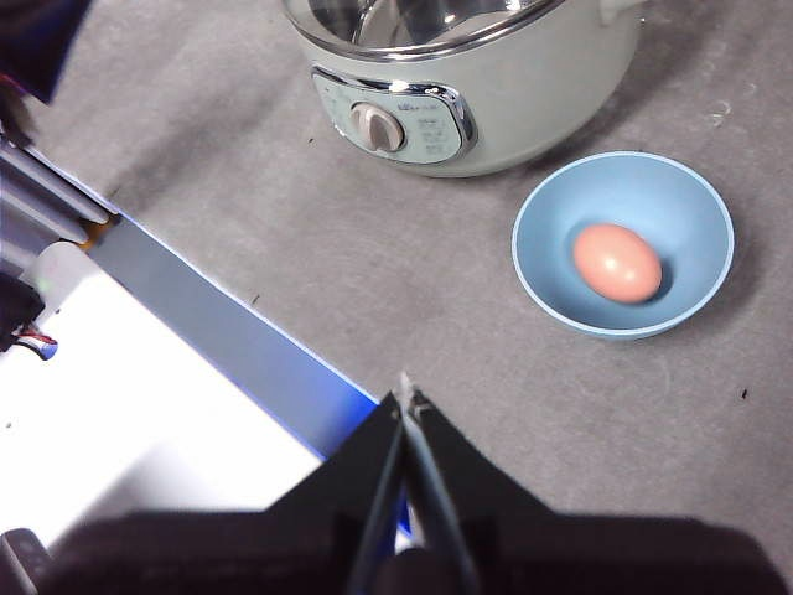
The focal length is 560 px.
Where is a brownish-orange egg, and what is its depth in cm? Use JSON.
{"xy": [617, 263], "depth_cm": 34.1}
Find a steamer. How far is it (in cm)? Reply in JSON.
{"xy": [496, 112], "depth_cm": 35.2}
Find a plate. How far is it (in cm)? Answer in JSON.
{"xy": [545, 237], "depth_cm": 36.8}
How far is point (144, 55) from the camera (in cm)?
62.8
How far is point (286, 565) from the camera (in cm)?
5.3
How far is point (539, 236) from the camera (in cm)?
36.3
